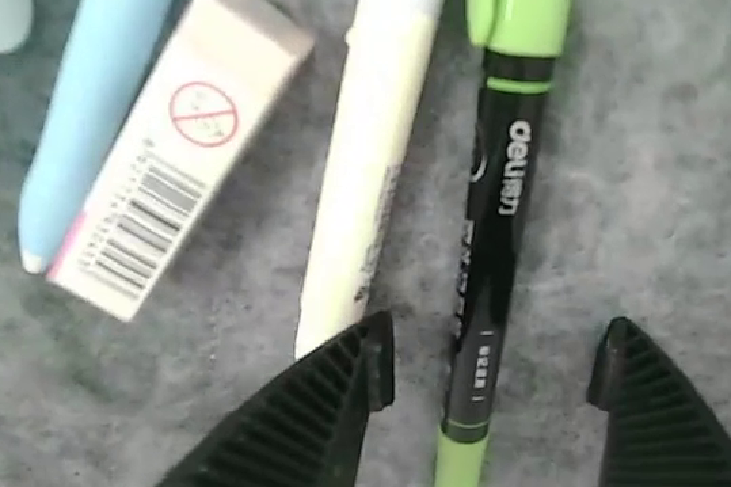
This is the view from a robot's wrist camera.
Q1. Before I go further, how long is the eraser in millimeters?
A1. Best guess, 61 mm.

